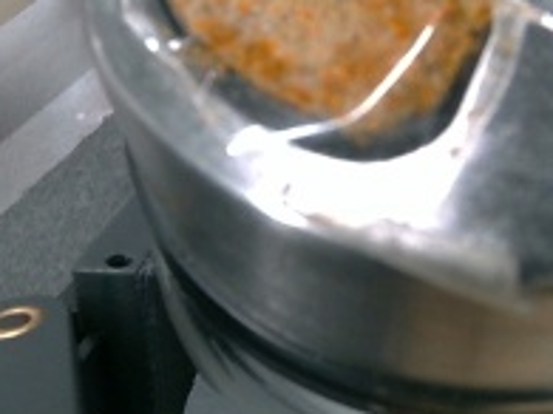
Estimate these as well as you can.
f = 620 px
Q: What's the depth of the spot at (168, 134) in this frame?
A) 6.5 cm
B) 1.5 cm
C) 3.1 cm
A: A
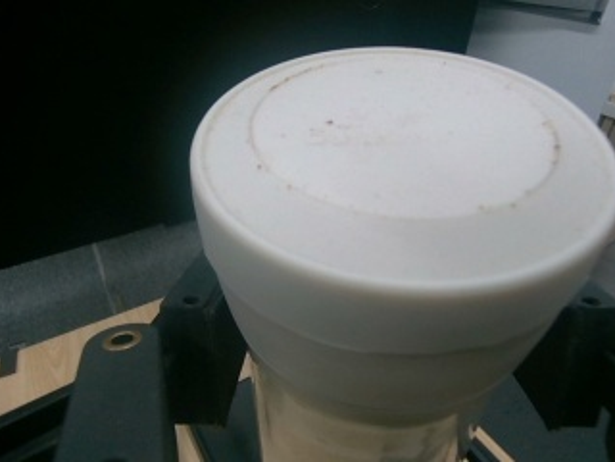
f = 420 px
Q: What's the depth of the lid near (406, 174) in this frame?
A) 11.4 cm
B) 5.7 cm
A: B
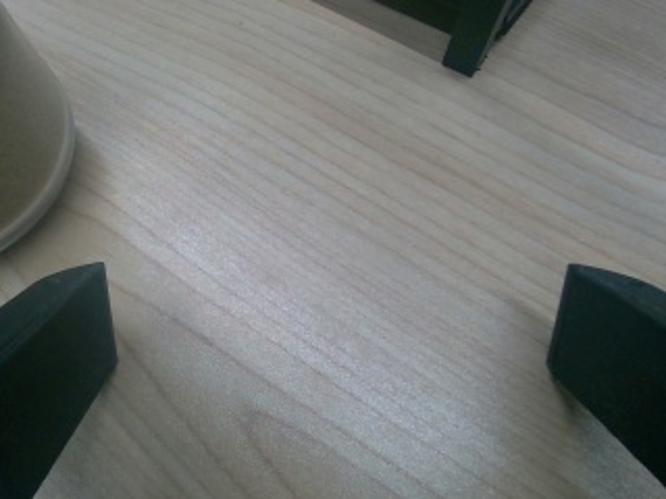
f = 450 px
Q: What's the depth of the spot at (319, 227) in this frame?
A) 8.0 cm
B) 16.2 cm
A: B
